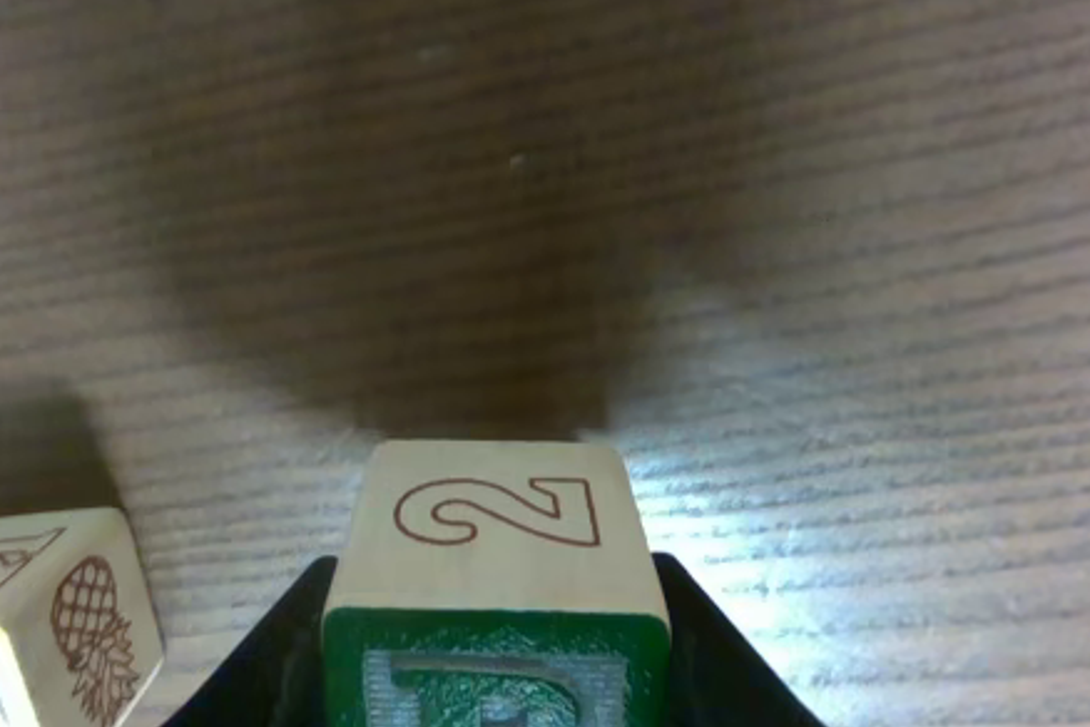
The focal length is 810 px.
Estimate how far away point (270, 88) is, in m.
0.108
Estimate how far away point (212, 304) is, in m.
0.116
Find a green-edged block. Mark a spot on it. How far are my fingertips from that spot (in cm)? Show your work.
Where the fingertips would meet: at (467, 605), depth ≈ 9.5 cm
Green-edged block: at (461, 688), depth ≈ 7.2 cm
Ahead = object depth - fingertip depth = 7.2 - 9.5 = -2.3 cm
Right of the fingertips ≈ 0.0 cm
Down from the fingertips ≈ -0.1 cm
Distance = √(ahead² + right² + down²) = √((-2.3)² + 0.0² + (-0.1)²) = 2.3 cm
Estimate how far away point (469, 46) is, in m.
0.105
